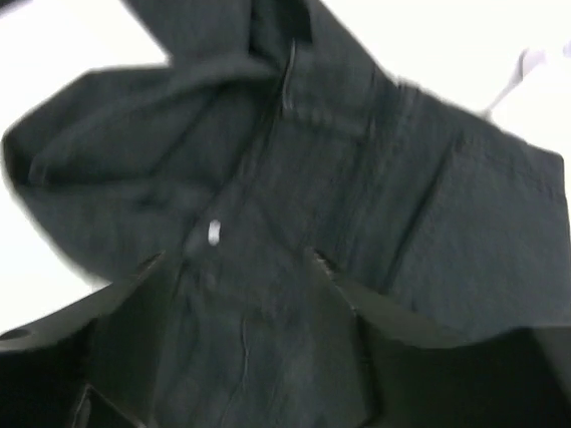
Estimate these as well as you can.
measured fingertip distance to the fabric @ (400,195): 5.1in
